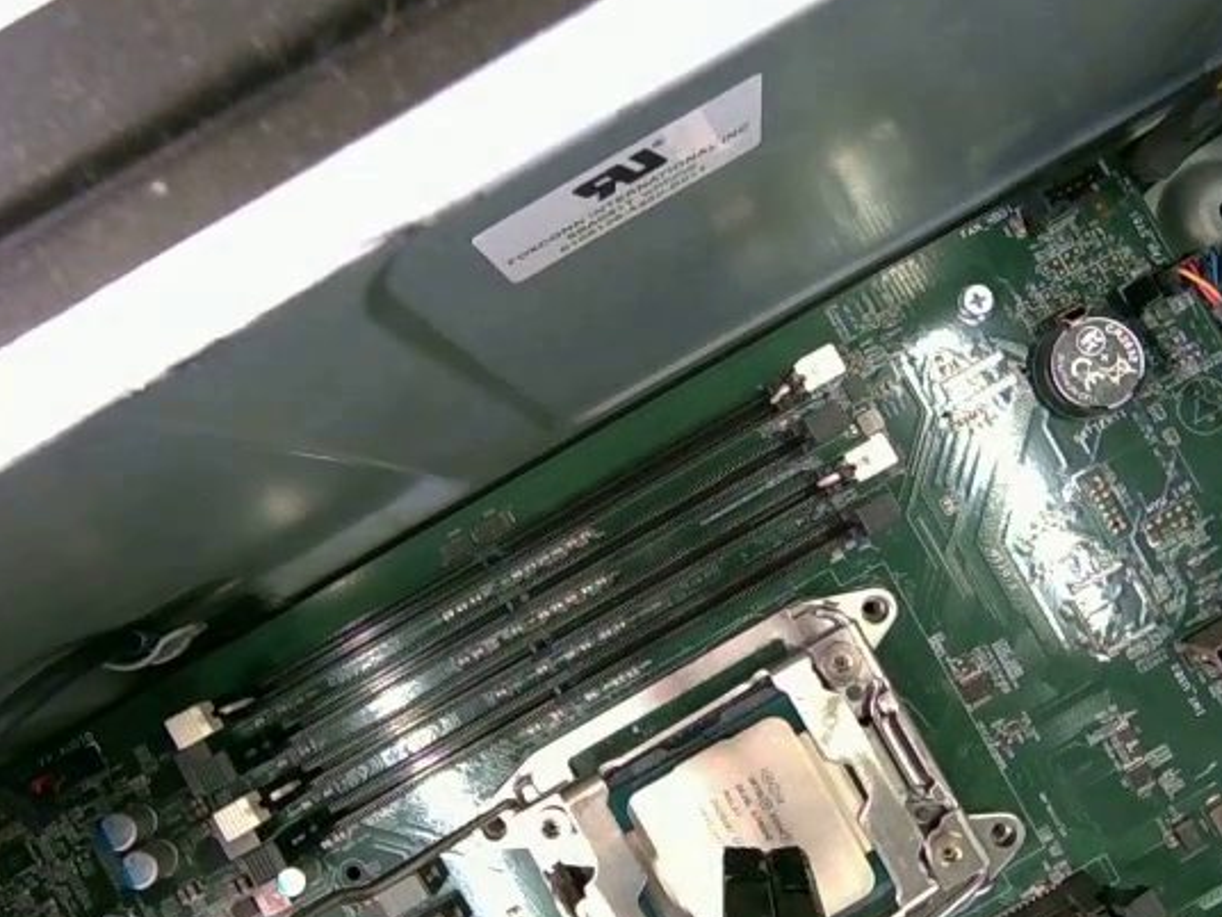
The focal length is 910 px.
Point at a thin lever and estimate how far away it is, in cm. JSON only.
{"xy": [352, 895], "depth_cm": 19.2}
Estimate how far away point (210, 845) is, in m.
0.193
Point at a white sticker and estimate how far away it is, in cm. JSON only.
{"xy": [621, 181], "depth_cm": 8.5}
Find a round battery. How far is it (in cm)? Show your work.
Location: (1090, 363)
Opposite edges: (1029, 366), (1145, 366)
Size in the image = 1145 - 1029 = 116 px
True size: about 2.3 cm
Depth = focal length * true size / size in the image = 910 * 2.3 / 116 = 18.0 cm
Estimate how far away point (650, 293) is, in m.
0.128
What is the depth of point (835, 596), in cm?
19.1
